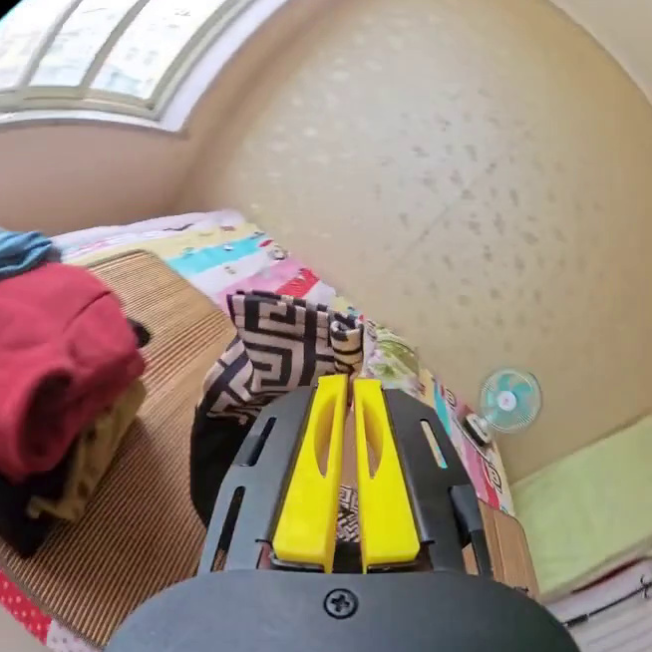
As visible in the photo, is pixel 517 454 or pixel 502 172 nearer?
pixel 502 172

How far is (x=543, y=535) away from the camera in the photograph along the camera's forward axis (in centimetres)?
133.4

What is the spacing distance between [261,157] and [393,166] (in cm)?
82.4

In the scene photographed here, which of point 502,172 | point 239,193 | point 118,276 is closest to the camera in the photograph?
point 118,276

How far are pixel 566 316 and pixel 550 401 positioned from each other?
65.0 centimetres

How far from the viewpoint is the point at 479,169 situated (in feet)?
4.423

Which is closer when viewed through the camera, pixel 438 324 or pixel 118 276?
pixel 118 276

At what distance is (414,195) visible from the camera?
150.1 centimetres

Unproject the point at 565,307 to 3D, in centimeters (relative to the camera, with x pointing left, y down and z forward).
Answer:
(-150.6, -19.5, 140.2)

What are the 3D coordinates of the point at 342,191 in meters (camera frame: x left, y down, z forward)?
(-0.083, -0.803, 1.613)

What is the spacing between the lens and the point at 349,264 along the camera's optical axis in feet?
5.734

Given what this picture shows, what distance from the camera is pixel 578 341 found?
4.668 ft

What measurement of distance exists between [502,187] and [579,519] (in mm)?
2393

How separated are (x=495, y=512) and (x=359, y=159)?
6.781ft

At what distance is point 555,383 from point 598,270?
84.4 centimetres

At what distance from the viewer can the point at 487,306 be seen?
5.140 ft

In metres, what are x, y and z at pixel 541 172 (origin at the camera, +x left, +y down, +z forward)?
(-1.181, -0.956, 1.217)

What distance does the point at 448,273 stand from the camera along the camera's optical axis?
1.581 meters

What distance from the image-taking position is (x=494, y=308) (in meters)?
1.556

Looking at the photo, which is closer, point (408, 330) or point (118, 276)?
point (118, 276)

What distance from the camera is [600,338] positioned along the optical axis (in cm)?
135.6

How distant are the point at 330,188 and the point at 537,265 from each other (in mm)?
1318

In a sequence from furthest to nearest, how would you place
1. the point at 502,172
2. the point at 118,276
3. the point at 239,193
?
the point at 239,193 > the point at 502,172 > the point at 118,276
